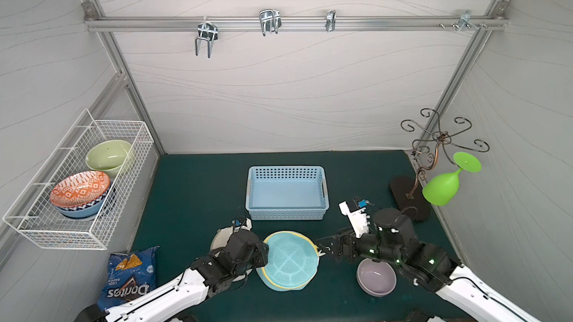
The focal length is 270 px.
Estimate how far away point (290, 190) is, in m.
1.10
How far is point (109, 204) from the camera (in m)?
0.62
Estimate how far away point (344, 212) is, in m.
0.66
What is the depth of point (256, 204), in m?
1.06
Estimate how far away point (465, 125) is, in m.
0.86
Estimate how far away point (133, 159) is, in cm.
71.5
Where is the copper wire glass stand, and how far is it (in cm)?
(422, 148), 123.4 cm
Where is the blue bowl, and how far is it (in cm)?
(90, 212), 58.5 cm
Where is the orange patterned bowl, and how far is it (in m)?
(97, 183), 0.661 m
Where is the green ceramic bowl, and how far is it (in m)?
(108, 156), 0.749 m
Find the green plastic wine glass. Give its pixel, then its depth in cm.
(440, 189), 81.6 cm
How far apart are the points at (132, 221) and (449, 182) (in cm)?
110.6
